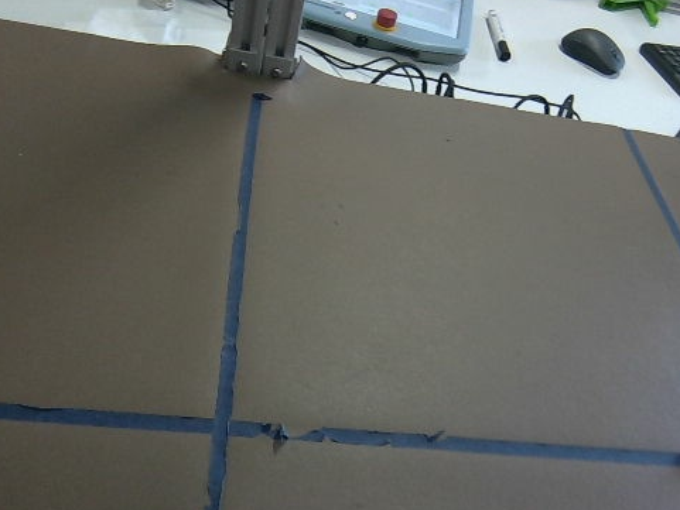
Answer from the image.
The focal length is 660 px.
Along the camera's viewing axis, point (238, 221) is 0.50m out.
Checking point (361, 37) against point (12, 428), the one with less depth is point (12, 428).
As the crow flies, point (361, 37) to point (219, 110) is 0.40m.
The actual distance between point (26, 130) and point (12, 428) is close to 0.26m.
Depth comparison of point (642, 173) and point (26, 130): the farther is point (642, 173).
Point (219, 110) sits 0.59m from the camera.
Point (173, 177) and point (642, 173) are 0.47m apart.
Point (173, 177) sits 0.52m from the camera.
